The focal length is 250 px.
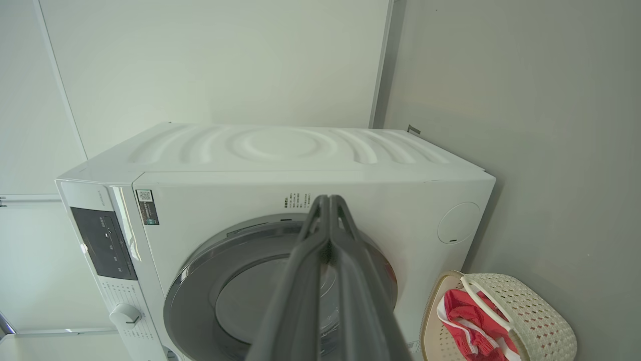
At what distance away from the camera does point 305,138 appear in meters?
0.66

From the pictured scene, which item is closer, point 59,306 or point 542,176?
point 542,176

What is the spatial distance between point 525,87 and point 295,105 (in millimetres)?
705

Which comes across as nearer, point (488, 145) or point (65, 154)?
point (488, 145)

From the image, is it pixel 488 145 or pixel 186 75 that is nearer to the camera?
pixel 488 145

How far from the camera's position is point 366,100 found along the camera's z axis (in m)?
0.97

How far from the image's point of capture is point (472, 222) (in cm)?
49.9

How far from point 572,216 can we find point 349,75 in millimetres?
788

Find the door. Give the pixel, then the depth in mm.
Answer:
[195,281], 435 mm

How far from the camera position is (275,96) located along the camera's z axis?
916 millimetres

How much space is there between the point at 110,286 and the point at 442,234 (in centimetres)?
69.6

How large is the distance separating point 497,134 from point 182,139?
757 millimetres

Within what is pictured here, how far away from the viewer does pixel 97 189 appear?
39.7cm

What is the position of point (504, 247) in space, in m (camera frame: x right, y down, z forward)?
(0.402, 0.103, 0.525)

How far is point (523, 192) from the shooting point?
19.30 inches

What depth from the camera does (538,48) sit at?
17.75 inches

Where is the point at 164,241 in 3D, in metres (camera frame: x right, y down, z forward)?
(-0.287, 0.076, 0.442)

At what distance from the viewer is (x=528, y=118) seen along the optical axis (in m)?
0.48
